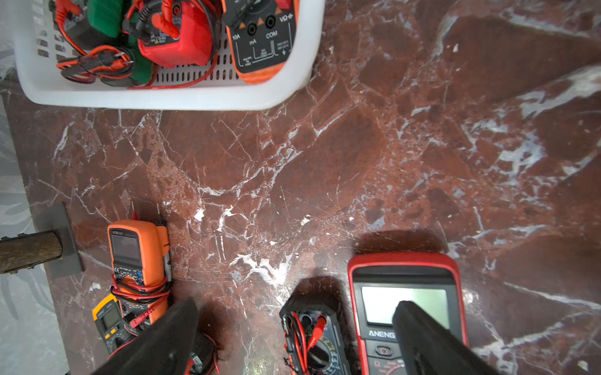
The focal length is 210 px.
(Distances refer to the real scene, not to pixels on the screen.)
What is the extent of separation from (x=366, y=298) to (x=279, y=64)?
21.1cm

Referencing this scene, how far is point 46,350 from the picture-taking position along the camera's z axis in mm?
548

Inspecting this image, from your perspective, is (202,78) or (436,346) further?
(202,78)

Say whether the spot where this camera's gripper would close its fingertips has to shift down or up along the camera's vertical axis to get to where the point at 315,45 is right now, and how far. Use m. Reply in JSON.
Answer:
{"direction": "up", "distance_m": 0.121}

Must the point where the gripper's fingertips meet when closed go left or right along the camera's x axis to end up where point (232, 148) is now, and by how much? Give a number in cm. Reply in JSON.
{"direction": "left", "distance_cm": 7.7}

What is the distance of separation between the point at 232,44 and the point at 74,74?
191 millimetres

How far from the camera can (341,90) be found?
0.682 ft

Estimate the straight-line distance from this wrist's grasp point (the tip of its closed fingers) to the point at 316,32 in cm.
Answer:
12.8

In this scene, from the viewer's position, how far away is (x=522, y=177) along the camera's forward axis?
164mm

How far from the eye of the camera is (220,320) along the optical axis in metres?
0.308

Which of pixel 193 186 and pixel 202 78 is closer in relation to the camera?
pixel 202 78

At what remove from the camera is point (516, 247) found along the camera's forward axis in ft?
0.560

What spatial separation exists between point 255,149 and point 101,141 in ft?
1.019

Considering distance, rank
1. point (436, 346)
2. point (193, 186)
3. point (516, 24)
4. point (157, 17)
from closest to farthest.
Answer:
point (436, 346) → point (516, 24) → point (157, 17) → point (193, 186)

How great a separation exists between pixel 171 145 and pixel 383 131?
0.925ft

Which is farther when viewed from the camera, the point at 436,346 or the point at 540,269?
the point at 540,269

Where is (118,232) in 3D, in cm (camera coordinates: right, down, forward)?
(-25.2, 5.9, 30.5)

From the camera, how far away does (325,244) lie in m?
0.233

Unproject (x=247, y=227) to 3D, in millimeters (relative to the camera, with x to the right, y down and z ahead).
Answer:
(-58, 47, 270)

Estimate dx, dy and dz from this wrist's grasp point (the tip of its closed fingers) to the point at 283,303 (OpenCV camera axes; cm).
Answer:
(-1.2, 8.3, 16.8)

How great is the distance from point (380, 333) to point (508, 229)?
5.23 inches

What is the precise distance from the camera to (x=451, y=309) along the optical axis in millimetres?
165

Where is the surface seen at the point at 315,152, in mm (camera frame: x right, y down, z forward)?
(24, -36, 225)

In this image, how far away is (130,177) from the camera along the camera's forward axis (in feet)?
1.146

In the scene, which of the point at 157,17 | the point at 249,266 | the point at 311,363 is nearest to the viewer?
the point at 157,17

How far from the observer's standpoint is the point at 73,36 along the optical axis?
228 millimetres

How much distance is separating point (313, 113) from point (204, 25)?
136 mm
